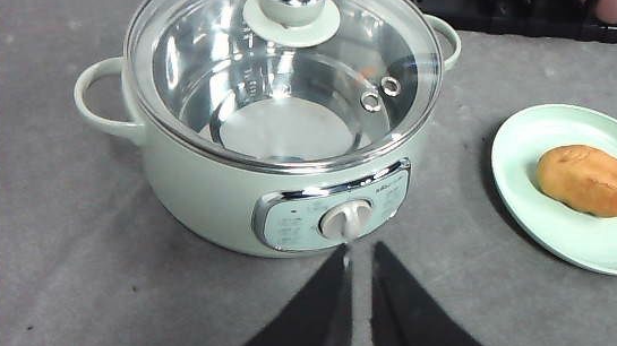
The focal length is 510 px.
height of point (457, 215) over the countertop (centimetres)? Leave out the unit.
0.0
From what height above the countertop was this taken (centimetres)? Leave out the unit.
40.8
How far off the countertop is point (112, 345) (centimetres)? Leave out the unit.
0.0
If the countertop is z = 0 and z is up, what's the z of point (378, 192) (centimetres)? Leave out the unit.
10.4
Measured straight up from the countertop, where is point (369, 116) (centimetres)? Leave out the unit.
4.2
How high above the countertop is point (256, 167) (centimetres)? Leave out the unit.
13.8
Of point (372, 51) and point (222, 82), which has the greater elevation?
point (372, 51)
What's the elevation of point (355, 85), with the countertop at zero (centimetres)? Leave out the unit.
4.6
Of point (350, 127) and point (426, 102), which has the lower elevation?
point (350, 127)
